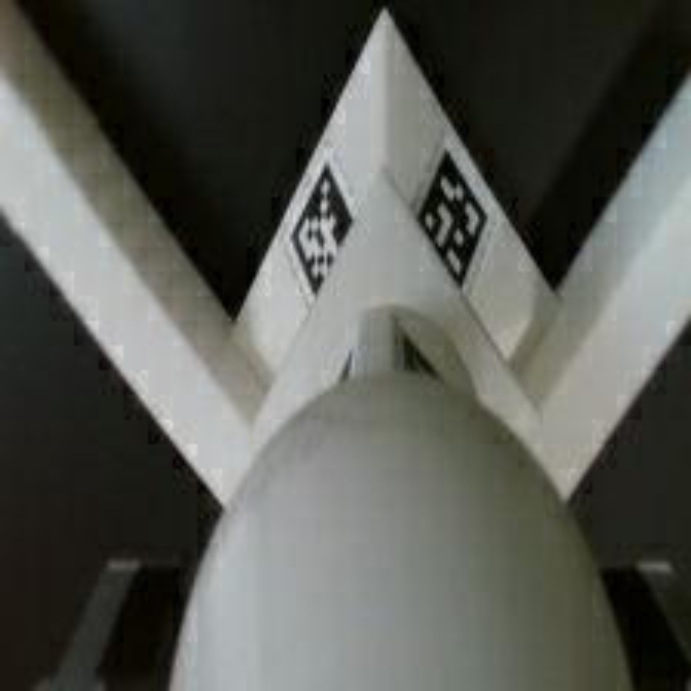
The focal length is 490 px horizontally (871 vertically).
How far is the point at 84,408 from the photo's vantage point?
208 mm

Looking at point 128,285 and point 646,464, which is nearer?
point 128,285

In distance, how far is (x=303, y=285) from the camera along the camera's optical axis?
0.555 ft

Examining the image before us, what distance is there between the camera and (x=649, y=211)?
0.504 feet

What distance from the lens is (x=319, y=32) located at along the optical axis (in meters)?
0.172

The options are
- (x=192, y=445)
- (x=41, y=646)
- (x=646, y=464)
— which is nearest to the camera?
(x=192, y=445)

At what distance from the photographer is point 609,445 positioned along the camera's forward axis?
19.3 cm

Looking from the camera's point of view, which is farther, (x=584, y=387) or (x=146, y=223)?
(x=146, y=223)

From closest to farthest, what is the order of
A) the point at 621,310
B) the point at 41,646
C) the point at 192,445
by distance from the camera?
the point at 621,310 < the point at 192,445 < the point at 41,646

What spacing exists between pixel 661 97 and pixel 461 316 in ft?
0.330

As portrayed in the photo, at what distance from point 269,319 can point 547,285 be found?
10.1 centimetres

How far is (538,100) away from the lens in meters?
0.171

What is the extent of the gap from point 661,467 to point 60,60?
246 millimetres

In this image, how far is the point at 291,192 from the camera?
183mm

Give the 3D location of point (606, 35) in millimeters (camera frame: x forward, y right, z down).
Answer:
(165, 86, -58)

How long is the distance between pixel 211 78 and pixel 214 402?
0.218ft

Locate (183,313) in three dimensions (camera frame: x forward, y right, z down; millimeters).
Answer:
(172, -59, -5)

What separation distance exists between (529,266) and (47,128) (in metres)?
0.163

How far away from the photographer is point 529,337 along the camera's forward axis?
173 mm

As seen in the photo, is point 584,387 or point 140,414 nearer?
point 584,387

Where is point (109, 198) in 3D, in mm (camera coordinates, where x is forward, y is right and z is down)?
(170, -84, -28)

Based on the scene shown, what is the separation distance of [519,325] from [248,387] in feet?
0.321

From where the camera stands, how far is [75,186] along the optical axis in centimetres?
15.9
